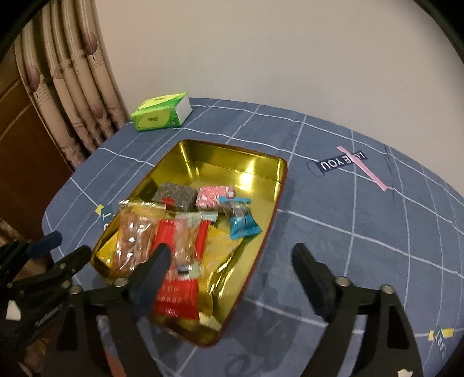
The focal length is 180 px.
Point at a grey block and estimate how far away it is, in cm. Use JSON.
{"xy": [174, 196], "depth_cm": 23.3}
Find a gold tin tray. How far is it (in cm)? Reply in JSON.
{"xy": [261, 162], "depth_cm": 25.2}
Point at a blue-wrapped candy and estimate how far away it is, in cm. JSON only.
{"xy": [242, 222], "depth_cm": 20.4}
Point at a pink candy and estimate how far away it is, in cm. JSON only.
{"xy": [215, 197], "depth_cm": 22.9}
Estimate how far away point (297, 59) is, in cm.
30.3
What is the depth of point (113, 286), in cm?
6.3
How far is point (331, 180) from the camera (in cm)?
26.2
